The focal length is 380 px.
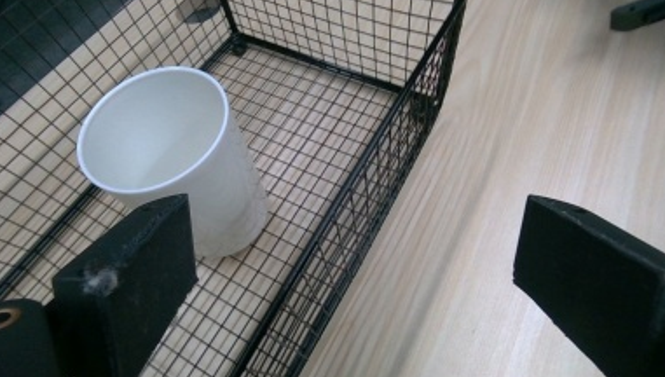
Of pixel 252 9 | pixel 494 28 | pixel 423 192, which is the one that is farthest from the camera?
pixel 252 9

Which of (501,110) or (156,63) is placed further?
(156,63)

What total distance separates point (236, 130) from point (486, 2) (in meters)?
0.301

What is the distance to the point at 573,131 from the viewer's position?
0.284 meters

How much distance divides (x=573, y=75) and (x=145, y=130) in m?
0.321

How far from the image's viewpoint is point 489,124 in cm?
29.2

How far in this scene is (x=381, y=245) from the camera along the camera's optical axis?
0.826 feet

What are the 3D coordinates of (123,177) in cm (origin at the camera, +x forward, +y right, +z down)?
(19.9, -11.3, -0.6)

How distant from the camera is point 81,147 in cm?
16.8

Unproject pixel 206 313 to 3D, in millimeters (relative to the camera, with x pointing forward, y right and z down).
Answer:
(234, -79, 78)

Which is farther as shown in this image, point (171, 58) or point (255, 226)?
point (171, 58)

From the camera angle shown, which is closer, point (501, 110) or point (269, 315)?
point (269, 315)

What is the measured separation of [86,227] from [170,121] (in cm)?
12.4

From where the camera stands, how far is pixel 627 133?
0.279 meters

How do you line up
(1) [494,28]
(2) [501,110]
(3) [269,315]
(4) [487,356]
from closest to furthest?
(3) [269,315], (4) [487,356], (2) [501,110], (1) [494,28]

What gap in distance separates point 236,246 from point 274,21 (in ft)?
0.794

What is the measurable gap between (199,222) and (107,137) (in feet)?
0.212

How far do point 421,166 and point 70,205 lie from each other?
10.35 inches

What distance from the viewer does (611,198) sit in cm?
25.6

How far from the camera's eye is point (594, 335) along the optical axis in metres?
0.074

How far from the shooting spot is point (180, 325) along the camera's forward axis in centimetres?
23.1

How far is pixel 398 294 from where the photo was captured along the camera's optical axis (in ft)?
0.774

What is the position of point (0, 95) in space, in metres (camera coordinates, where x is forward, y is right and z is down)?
(1.211, -1.109, -0.312)
